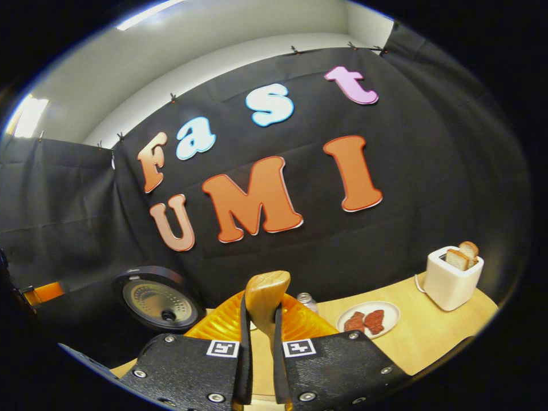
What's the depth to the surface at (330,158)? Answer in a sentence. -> The z-distance from the camera to the surface at (330,158) is 0.642m.
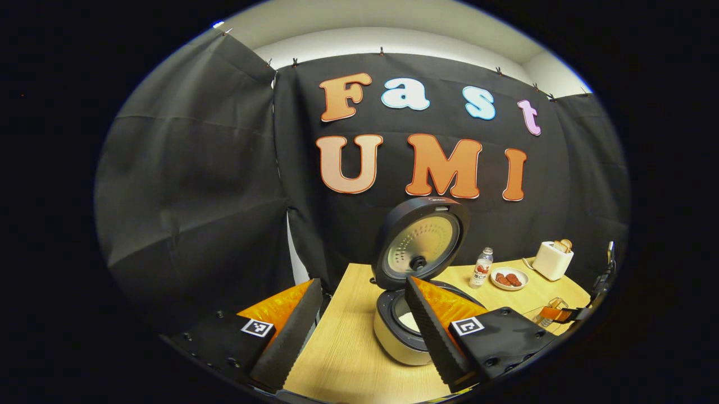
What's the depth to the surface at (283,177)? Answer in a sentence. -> The z-distance from the camera to the surface at (283,177) is 0.921m.
